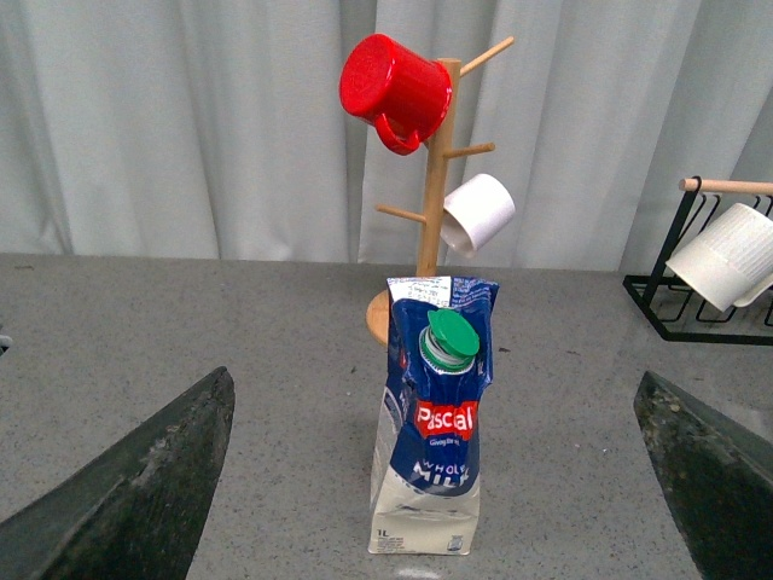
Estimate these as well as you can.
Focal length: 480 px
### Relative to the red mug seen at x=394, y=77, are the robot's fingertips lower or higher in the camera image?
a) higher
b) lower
b

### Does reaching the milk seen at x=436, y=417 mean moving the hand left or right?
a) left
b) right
b

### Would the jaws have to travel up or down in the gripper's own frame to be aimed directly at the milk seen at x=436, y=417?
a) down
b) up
a

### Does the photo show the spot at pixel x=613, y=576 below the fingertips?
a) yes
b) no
a

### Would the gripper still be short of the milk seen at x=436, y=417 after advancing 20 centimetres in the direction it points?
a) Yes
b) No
b

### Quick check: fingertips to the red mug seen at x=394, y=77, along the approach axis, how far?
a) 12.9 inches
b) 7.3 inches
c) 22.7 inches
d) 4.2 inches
a

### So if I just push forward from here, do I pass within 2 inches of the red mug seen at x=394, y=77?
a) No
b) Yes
b

